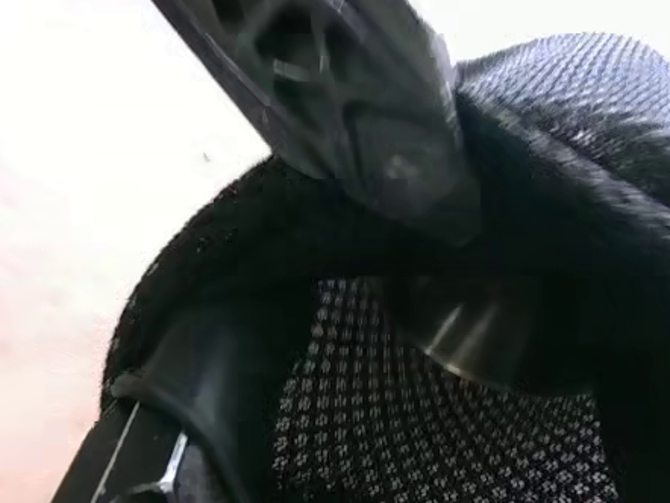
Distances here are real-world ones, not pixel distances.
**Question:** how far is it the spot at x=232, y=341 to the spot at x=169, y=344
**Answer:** Just about 0.6 centimetres.

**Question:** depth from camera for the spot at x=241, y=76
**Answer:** 6.8 centimetres or so.

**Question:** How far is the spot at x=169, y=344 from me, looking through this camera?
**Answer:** Somewhere near 6.3 centimetres.

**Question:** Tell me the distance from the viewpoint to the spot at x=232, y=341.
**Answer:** I'd say 6.5 centimetres.

